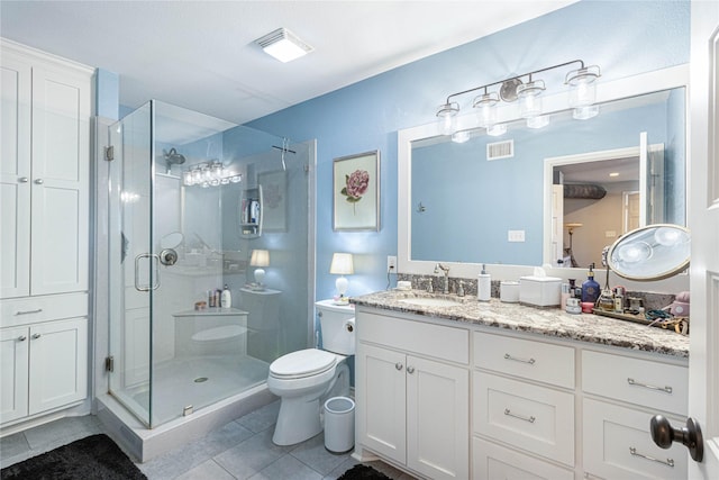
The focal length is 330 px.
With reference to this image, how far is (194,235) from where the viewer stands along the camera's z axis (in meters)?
2.58

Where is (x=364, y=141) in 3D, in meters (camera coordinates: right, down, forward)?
(0.04, -0.75, 2.50)

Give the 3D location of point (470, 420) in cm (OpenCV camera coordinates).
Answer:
(48, 78, 142)

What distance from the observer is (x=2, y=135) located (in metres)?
2.01

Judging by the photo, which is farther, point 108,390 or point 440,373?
point 108,390

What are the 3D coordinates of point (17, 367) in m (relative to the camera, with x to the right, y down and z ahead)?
(-2.13, 0.79, 2.05)

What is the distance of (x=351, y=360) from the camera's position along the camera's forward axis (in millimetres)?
2551

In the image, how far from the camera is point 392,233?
2.36 m

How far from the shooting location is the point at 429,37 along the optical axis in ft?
6.64

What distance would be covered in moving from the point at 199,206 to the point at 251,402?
1.54 meters

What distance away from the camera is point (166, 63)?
2.34 m

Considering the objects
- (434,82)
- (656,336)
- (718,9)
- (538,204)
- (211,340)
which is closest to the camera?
(718,9)

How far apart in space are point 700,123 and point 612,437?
1052 millimetres

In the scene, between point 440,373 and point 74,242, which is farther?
point 74,242

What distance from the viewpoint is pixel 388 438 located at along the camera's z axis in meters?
1.68

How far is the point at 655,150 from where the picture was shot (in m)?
1.50

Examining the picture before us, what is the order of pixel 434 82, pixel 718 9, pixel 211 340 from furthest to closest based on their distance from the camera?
1. pixel 211 340
2. pixel 434 82
3. pixel 718 9

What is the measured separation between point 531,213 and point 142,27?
248 cm

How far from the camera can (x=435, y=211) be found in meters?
2.17

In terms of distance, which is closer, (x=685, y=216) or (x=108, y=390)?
(x=685, y=216)

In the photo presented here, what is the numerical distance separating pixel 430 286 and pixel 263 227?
1.55 m

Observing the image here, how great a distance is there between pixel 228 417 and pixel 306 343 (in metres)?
0.81

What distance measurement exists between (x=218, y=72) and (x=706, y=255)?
9.26ft
